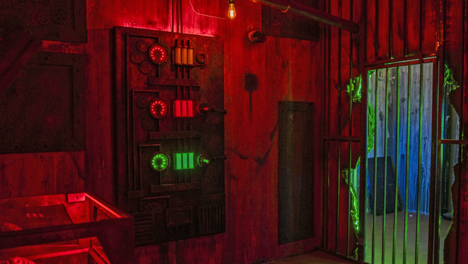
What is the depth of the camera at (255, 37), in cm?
410.8
